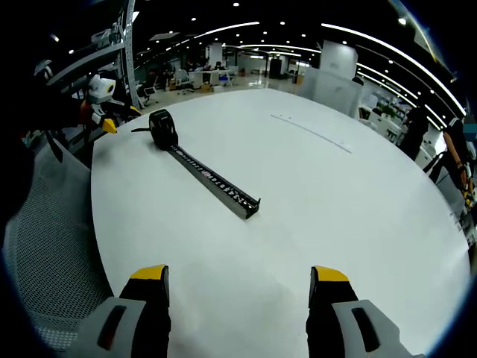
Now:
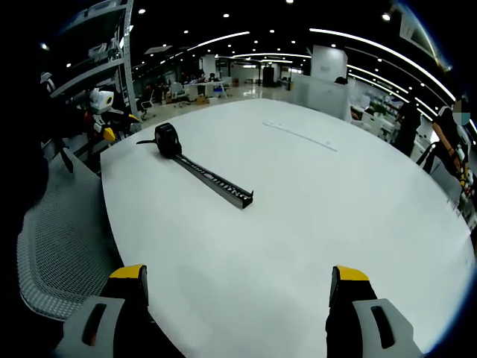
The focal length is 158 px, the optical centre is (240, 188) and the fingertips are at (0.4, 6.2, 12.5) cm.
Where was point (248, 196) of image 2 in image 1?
[253, 205]
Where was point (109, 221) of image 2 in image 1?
[96, 226]
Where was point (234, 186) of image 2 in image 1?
[237, 189]
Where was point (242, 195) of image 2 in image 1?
[246, 202]
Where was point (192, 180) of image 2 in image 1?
[188, 177]
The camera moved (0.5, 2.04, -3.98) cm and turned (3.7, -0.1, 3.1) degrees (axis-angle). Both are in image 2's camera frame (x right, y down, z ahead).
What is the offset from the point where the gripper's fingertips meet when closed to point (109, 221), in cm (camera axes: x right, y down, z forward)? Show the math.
In image 1: (96, 226)
Lens distortion: too large to triangulate
Depth ≈ 21.3 cm
Right of the camera ≈ -23.9 cm
Down from the camera ≈ 6.1 cm
Offset = (right, down, depth) - fingertips = (-23.9, 6.1, 21.3) - (0.4, 6.2, 12.5) = (-24.3, -0.1, 8.8) cm
Between the fingers? no
